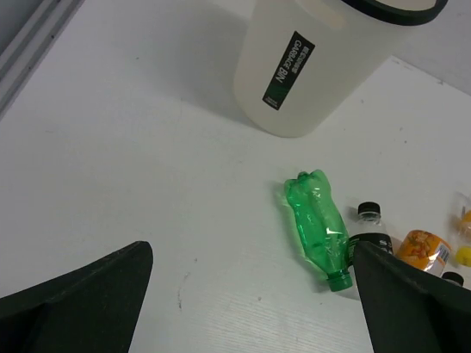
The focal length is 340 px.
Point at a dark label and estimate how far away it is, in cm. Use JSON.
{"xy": [300, 49], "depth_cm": 35.2}
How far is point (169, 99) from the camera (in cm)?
47.0
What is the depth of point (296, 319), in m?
0.42
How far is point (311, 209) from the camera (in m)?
0.44
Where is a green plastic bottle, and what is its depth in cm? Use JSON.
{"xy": [320, 226], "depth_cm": 43.4}
